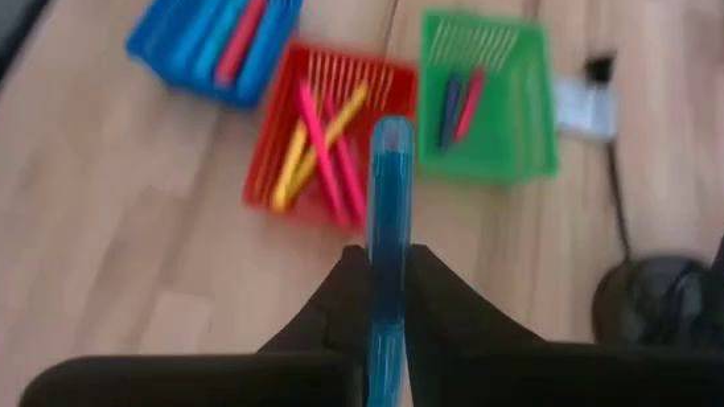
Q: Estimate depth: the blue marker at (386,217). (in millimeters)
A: 101 millimeters or so.
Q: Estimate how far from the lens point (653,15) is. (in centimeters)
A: 49.4 centimeters, roughly.
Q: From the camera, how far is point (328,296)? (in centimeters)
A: Maybe 7.6 centimeters.
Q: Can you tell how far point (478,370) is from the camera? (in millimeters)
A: It's roughly 56 millimeters from the lens.
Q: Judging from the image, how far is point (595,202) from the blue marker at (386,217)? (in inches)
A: Looks like 14.6 inches.
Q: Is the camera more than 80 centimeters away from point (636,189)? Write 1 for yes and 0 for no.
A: 0
